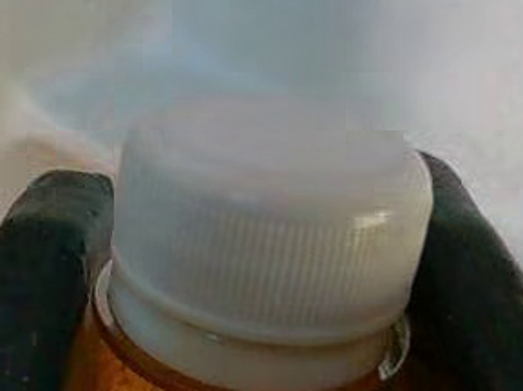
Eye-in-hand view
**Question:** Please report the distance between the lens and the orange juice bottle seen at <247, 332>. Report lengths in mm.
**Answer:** 61 millimetres from the camera.

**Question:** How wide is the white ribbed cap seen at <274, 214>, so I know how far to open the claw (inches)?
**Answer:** roughly 1.1 inches

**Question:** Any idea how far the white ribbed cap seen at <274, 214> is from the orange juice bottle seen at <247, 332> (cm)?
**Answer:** Looks like 1.0 centimetres.

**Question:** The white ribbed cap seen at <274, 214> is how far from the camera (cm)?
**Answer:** Somewhere near 5.9 centimetres.

